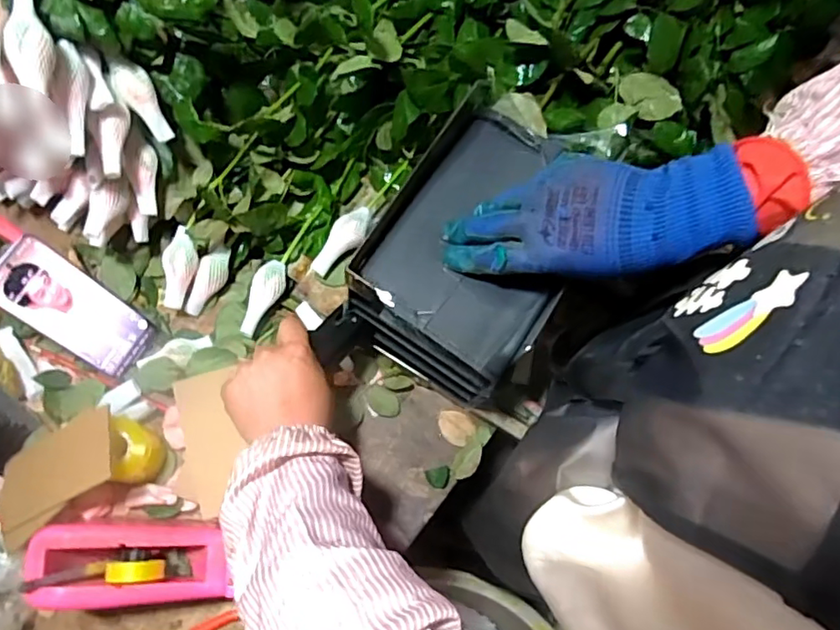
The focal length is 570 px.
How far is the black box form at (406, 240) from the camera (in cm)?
49.1
